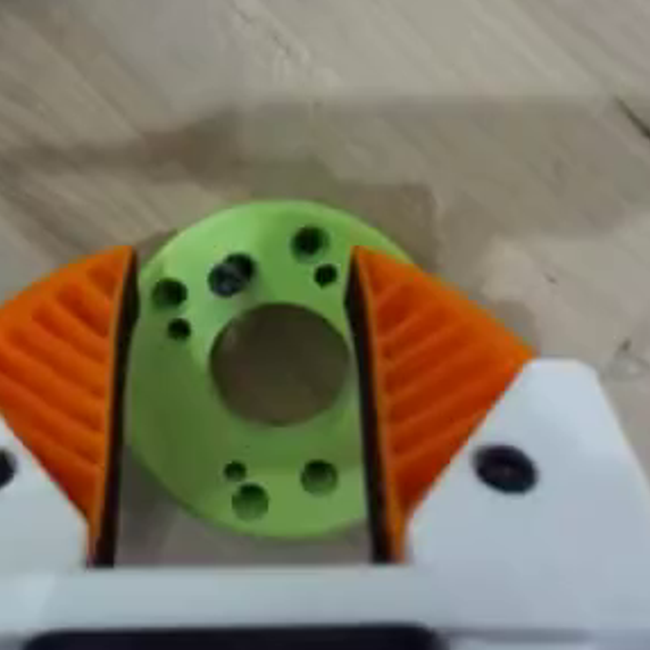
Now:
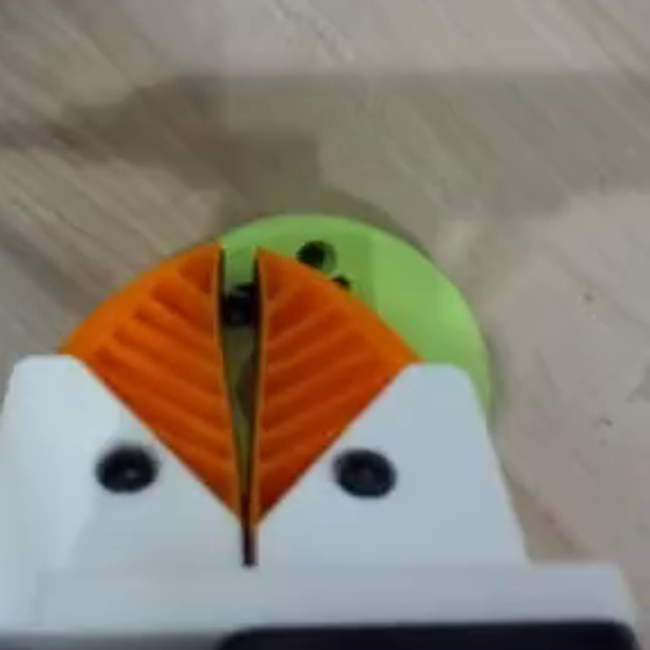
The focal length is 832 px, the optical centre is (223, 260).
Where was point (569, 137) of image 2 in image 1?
[523, 122]
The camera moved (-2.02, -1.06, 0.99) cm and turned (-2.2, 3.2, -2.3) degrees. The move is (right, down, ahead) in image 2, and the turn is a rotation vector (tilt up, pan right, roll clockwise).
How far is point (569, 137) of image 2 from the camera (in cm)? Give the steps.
Match in image 1: (523, 122)
Lens distortion: small
Without the rotation = (523, 122) rotated by (2.2, -3.2, 2.3) degrees = (479, 103)
Disparity in x = 479 − 569 = -90 px
Pixels from centre = 479 − 223 = 256 px
Depth = (focal length × move right − pixels from centre × move ahead) ÷ disparity = (832 × (-2.02) − 256 × 0.99) ÷ (-90) = (-1680.64 − 253.44) ÷ (-90) = -1934.08 ÷ (-90) = 21.5 cm
